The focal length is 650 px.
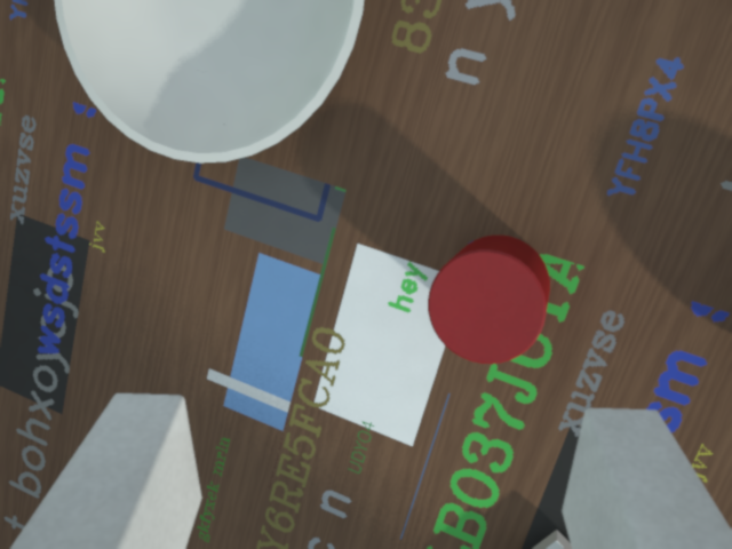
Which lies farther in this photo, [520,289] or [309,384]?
[309,384]

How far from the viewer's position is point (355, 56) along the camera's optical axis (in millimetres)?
218

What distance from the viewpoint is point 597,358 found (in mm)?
212

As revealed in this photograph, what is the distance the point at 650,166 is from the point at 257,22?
0.136 meters

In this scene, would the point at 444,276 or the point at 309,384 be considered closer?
the point at 444,276

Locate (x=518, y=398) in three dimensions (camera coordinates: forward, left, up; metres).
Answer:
(0.222, -0.052, -0.042)

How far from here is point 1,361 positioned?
0.290 m

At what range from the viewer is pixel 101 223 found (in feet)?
0.854

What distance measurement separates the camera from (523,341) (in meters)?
0.184

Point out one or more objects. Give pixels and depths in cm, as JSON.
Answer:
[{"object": "cylinder", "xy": [490, 300], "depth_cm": 18.4}]

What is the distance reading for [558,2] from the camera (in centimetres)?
19.6

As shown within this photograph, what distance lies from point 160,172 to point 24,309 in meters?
0.093

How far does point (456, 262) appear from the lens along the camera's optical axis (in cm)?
18.5

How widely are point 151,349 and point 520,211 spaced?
0.155 m

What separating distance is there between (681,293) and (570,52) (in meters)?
0.081

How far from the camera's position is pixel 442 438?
23.3cm

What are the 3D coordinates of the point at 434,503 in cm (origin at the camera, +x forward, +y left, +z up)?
(23.9, -2.5, -8.4)

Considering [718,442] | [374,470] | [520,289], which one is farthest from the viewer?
[374,470]
